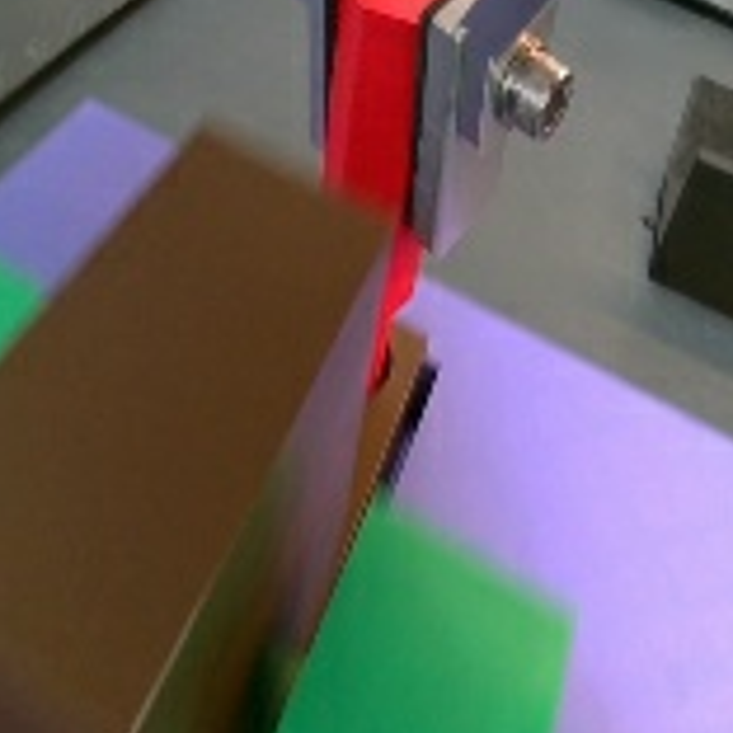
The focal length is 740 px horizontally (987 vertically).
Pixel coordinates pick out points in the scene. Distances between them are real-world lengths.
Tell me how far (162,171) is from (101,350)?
0.97 inches

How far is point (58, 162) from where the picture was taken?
8.50 inches

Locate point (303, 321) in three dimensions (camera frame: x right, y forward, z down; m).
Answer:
(-0.008, 0.087, -0.004)

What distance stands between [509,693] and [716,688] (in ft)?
0.301

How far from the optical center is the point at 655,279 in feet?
1.044

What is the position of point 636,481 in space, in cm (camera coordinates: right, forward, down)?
(6.8, 18.7, 2.1)

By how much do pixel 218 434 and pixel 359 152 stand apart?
0.068 metres

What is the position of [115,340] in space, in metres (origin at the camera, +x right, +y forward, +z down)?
(-0.028, 0.080, -0.002)

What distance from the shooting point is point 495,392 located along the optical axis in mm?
195

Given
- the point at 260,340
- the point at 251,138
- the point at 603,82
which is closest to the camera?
the point at 260,340

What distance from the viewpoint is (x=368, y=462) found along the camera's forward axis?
0.167 m

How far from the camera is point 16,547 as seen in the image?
0.218 feet

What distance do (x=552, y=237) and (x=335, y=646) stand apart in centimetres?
25.8

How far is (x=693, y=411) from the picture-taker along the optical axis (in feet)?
0.922

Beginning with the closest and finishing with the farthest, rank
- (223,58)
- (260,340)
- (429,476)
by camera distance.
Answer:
(260,340) < (429,476) < (223,58)

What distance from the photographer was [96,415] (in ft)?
0.246

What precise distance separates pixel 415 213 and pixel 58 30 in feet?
0.860

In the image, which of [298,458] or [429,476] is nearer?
[298,458]

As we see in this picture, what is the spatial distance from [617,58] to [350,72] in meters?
0.348

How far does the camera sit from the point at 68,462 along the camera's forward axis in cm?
7.2

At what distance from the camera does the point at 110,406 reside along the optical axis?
2.99 inches

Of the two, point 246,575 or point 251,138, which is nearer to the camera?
point 246,575

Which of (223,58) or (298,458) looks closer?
(298,458)
